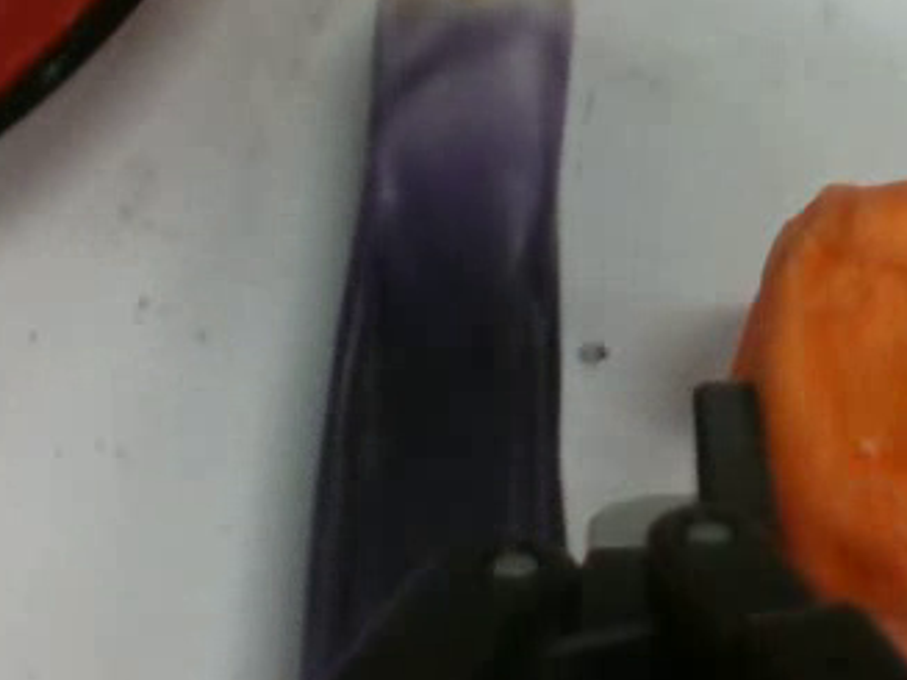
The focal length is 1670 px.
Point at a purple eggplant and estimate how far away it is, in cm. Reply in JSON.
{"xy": [450, 306], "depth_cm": 24.1}
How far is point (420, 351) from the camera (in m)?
0.24
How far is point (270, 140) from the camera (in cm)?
27.3
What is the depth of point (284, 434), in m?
0.27
